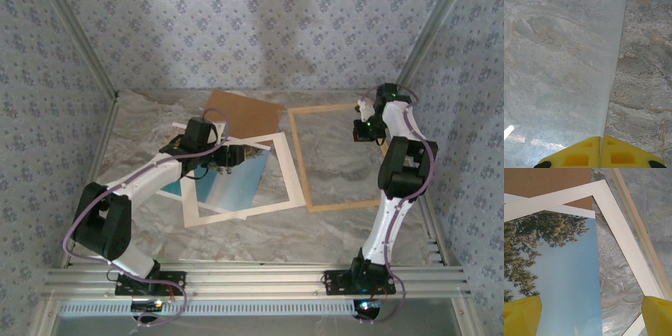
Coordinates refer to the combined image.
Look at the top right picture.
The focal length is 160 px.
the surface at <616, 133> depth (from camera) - 153 mm
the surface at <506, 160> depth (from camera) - 190 mm
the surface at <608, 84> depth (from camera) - 146 mm
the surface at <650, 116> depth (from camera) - 142 mm
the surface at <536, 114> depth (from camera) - 169 mm
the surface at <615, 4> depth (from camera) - 132 mm
